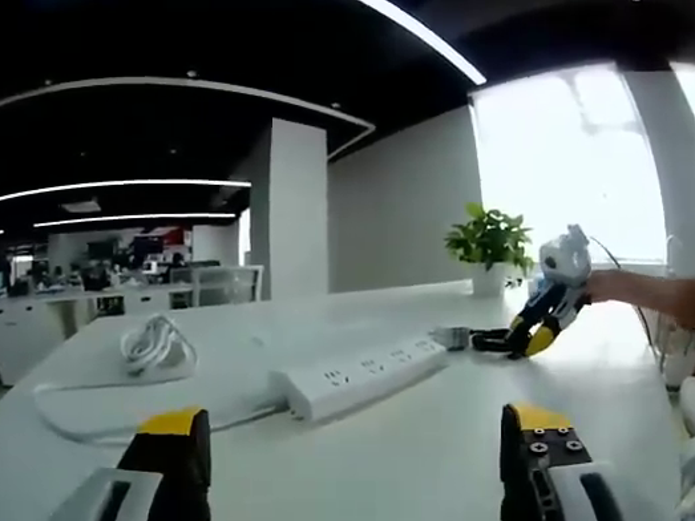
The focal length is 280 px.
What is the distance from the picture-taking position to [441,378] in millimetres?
290

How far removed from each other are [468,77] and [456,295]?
7.075ft

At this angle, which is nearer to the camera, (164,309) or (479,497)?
(479,497)

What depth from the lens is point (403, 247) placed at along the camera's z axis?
10.181 feet

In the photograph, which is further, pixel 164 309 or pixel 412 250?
pixel 412 250

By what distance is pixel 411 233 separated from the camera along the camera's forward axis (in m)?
3.02

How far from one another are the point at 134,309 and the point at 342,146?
3.24 metres

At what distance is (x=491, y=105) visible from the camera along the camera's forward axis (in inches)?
86.58

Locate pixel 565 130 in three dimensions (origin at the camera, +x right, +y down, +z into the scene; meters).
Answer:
(1.828, -1.150, 1.666)

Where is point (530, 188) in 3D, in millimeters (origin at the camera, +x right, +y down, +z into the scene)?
(1562, -653, 1994)

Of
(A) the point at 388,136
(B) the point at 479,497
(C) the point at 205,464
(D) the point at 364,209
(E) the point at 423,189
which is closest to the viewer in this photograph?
(C) the point at 205,464

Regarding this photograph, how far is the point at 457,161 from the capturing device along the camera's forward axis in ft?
8.29

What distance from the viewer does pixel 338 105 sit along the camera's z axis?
2772 millimetres

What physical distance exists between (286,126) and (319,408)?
320.3cm

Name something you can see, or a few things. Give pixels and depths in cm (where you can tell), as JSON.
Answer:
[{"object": "white desk", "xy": [390, 492], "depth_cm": 12.1}, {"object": "coil", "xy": [157, 343], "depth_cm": 31.9}, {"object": "potted plant", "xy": [489, 242], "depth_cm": 95.2}, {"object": "white power strip", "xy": [364, 379], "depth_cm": 25.1}, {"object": "white charger", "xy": [449, 339]}]

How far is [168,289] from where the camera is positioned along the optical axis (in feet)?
6.51

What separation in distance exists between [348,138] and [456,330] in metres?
3.64

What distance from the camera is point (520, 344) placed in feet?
1.08
